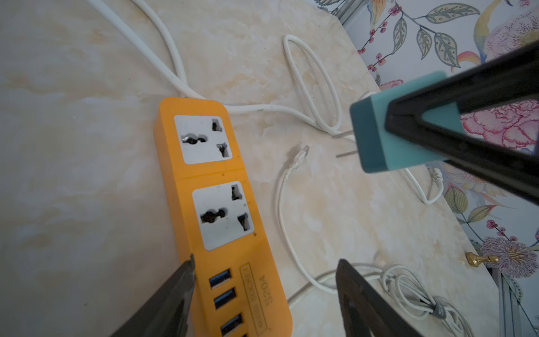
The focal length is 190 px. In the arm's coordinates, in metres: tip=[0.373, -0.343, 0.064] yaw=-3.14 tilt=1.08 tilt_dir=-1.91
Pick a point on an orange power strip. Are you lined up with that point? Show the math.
Orange power strip: at (238, 304)
Going straight down, the gripper lands at: (250, 271)
Error right in the picture ≈ -0.006 m
Error up in the picture ≈ -0.015 m
Picture right, in the arm's axes = (cos(yaw), sin(yaw)) = (cos(-3.14), sin(-3.14)) = (-1.000, -0.002)
Picture up, in the arm's axes = (-sin(yaw), cos(yaw)) = (0.002, -1.000)
Move = error right × picture right + error up × picture up = -0.006 × (-1.000, -0.002) + (-0.015) × (0.002, -1.000) = (0.006, 0.015) m
Goal = tip + move = (0.373, -0.343) + (0.006, 0.015) = (0.379, -0.328) m
Distance to move = √(0.006² + 0.015²) = 0.016 m
Lined up (within 0.02 m)? 0.016 < 0.02, so yes
